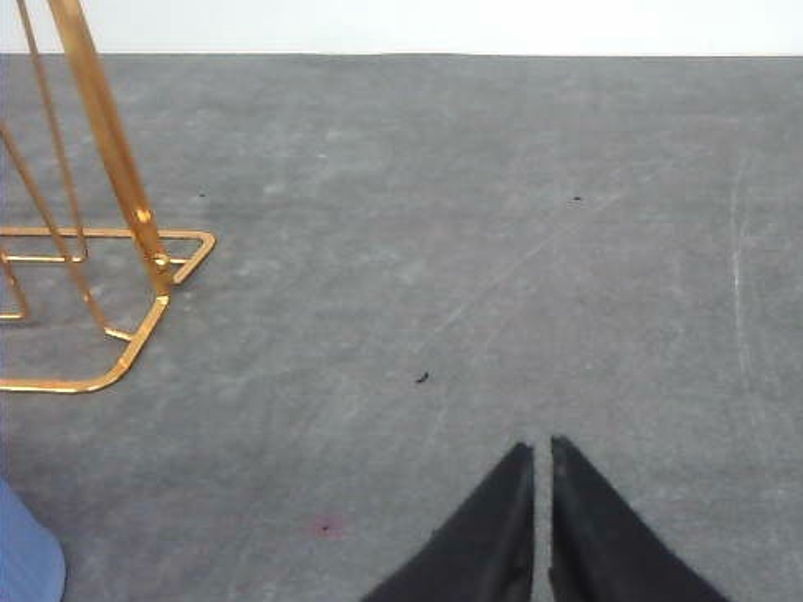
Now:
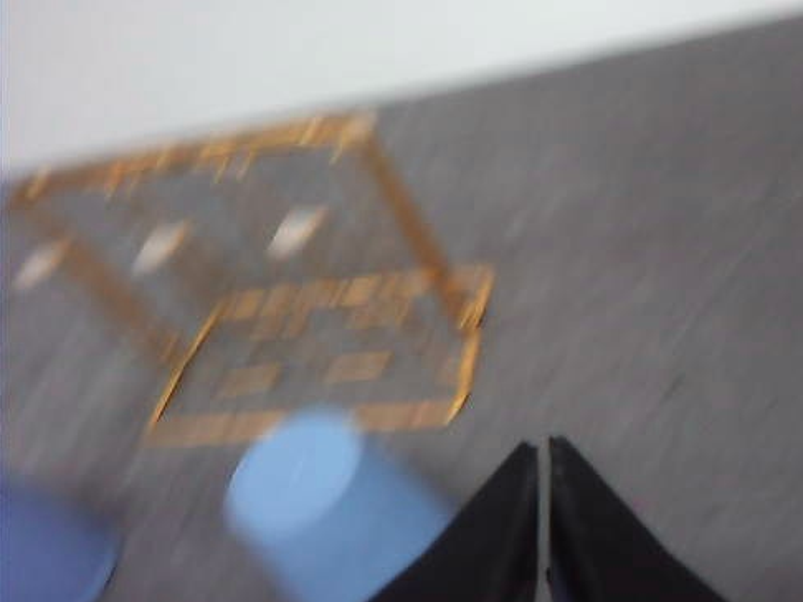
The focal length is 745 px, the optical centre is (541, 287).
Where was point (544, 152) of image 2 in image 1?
[322, 132]
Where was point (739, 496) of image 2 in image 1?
hidden
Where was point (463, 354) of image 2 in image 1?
[143, 319]
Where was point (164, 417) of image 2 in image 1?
out of view
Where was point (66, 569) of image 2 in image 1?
out of view
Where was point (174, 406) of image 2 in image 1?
out of view
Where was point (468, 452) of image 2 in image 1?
[104, 437]
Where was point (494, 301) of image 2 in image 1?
[209, 265]
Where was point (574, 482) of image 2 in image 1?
on the gripper
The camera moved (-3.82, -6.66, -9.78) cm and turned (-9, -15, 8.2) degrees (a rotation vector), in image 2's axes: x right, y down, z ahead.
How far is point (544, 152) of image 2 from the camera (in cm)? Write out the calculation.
Match in image 1: (322, 132)
Lens distortion: small
Without the rotation = (322, 132) rotated by (9, 15, -8.2) degrees = (490, 34)
Disparity in y = 34 - 152 = -118 px
Pixels from centre = 34 - 287 = -253 px
Depth = (focal length * move down - pixels from centre * move ahead) / disparity = (745 * (-6.66) - (-253) * (-9.78)) / (-118) = (-4961.7 - 2474.34) / (-118) = -7436.04 / (-118) = 63.0 cm
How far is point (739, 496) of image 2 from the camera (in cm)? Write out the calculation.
Match in image 1: hidden, so can't triangulate
Depth by eye ~ 35.7 cm
